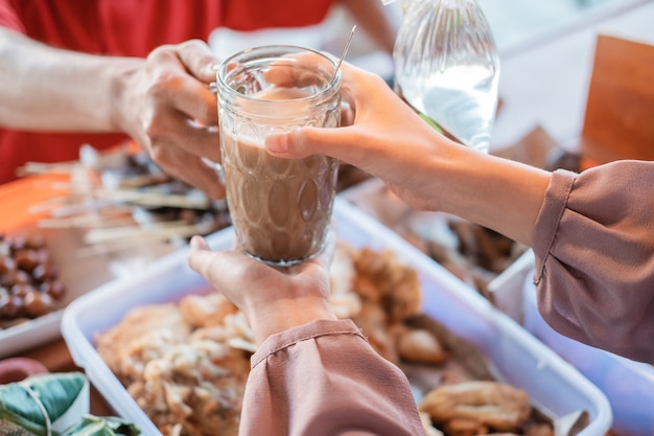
[request] What is the Euclidean distance between the mauve sleeve cuff seen at (303, 336) and the fried chicken piece seen at (477, 406)? [centimetres]
[reply] 21.3
[request] Hey, how wide's the glass of iced milk tea seen at (263, 178)? [centimetres]
[reply] 7.4
[request] wondering how long the glass of iced milk tea seen at (263, 178) is
[centimetres]
[reply] 14.3
[request] Give me the longest visible dimension of the fried chicken piece seen at (477, 406). [centimetres]
[reply] 8.2
[request] Which of the mauve sleeve cuff seen at (303, 336) and the fried chicken piece seen at (477, 406) is at the front, depth-wise?
[reply] mauve sleeve cuff
[request] Depth reading at the glass of iced milk tea seen at (263, 178)? [centimetres]
[reply] 67.2
